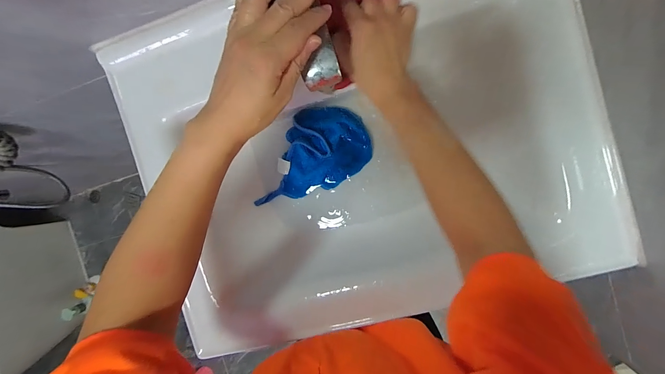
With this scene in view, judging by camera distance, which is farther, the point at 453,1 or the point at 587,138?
the point at 453,1

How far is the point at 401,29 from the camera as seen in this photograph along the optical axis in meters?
0.337

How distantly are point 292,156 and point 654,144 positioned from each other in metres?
0.441

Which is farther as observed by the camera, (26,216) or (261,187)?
(26,216)

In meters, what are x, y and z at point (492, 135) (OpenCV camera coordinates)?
(0.235, -0.075, 0.426)

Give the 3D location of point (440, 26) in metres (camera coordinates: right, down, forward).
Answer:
(0.155, -0.229, 0.414)

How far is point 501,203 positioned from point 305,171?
0.980ft

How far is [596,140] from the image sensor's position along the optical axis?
1.130ft

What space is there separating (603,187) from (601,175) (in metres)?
0.014

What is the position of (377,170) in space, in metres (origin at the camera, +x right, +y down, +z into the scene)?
(0.079, -0.030, 0.506)

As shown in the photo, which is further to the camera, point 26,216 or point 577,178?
point 26,216

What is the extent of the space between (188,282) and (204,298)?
16.9 centimetres

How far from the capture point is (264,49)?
223 millimetres

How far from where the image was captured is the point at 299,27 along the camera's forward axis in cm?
22.9

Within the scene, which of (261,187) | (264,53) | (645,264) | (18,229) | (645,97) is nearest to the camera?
(264,53)

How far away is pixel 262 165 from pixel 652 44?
496 millimetres

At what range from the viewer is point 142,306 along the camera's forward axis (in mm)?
248

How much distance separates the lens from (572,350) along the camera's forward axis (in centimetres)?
20.6

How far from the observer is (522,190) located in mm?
405

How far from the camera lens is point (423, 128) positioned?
1.099 feet

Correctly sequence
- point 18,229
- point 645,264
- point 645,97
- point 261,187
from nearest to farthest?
point 645,97 < point 645,264 < point 261,187 < point 18,229

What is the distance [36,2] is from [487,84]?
55.4cm

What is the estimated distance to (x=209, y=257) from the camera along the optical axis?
446mm
